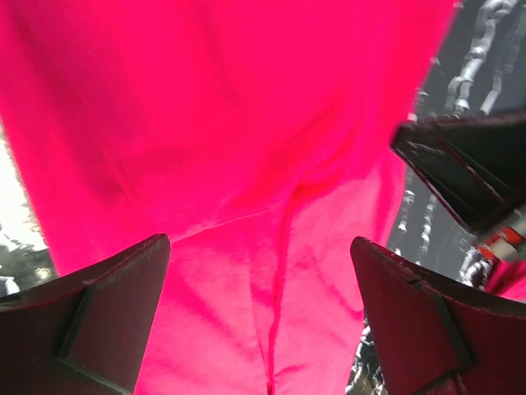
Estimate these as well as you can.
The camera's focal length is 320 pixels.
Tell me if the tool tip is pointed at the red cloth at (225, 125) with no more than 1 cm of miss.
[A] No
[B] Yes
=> [A] No
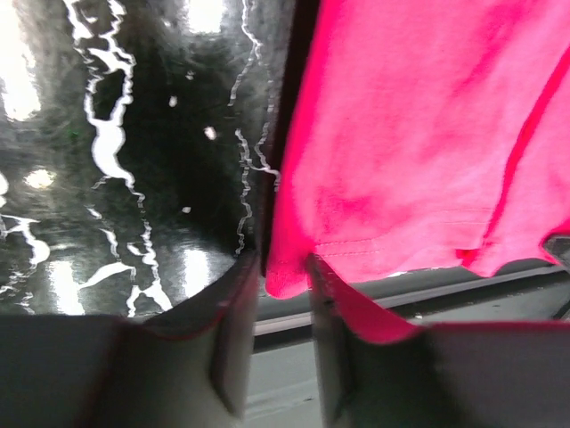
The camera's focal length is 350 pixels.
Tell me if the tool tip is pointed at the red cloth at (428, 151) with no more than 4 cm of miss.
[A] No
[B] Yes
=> [A] No
